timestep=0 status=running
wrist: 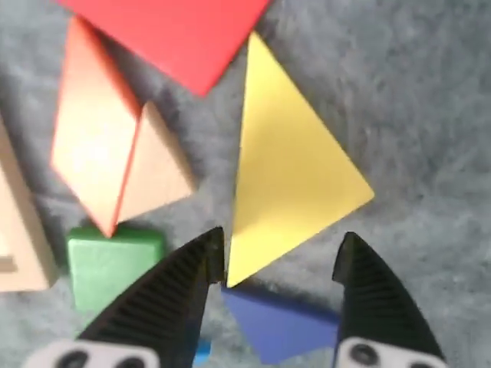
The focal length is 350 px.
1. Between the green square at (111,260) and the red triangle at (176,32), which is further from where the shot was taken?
The green square.
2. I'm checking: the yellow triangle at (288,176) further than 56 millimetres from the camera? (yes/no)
Yes.
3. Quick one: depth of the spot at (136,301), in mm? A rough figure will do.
Approx. 89 millimetres.
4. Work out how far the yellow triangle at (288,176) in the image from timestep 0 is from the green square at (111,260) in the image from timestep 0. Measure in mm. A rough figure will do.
Approx. 74 millimetres.
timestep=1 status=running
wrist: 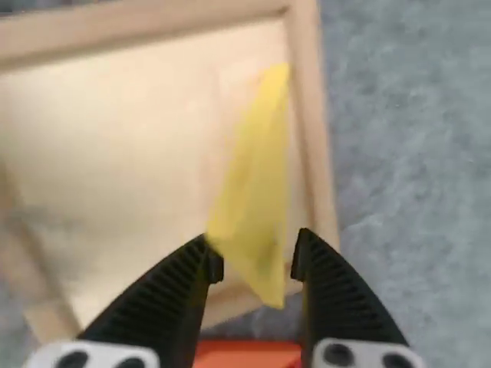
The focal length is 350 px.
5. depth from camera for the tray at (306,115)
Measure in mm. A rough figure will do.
Approx. 146 millimetres.
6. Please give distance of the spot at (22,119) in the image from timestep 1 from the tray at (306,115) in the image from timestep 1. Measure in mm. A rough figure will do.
Approx. 104 millimetres.
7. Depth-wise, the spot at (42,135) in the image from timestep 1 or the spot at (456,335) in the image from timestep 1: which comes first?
The spot at (42,135) in the image from timestep 1.
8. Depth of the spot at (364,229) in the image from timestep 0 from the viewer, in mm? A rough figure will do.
Approx. 135 millimetres.
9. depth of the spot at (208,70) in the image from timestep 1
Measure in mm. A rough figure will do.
Approx. 129 millimetres.
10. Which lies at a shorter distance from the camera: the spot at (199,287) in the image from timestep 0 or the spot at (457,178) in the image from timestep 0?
The spot at (199,287) in the image from timestep 0.
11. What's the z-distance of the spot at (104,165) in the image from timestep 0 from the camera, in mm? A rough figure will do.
Approx. 120 millimetres.
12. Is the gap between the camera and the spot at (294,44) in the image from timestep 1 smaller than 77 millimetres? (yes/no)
No.
